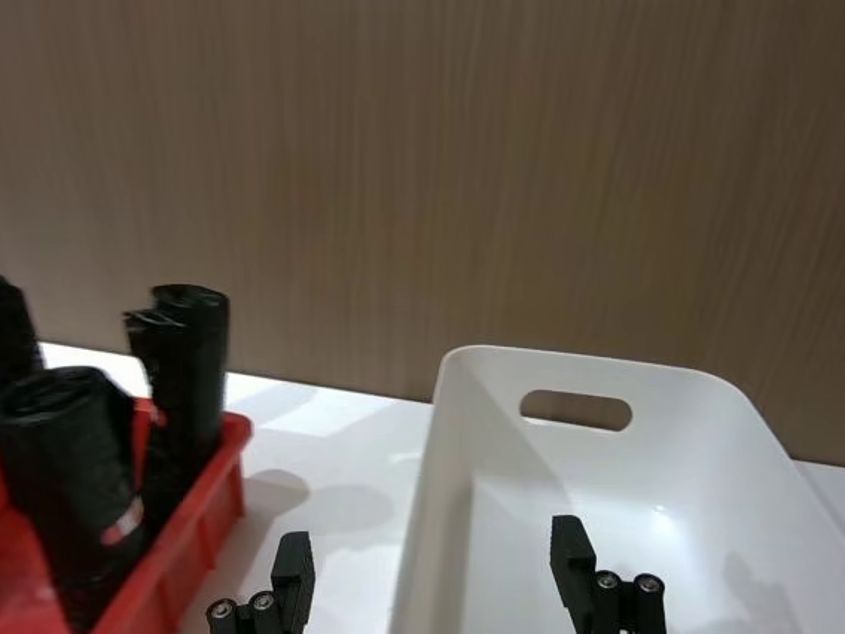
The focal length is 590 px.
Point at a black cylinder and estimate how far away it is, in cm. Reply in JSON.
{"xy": [61, 423], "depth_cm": 23.2}
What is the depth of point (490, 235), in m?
0.470
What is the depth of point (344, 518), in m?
0.417
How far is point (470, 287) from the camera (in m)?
0.495
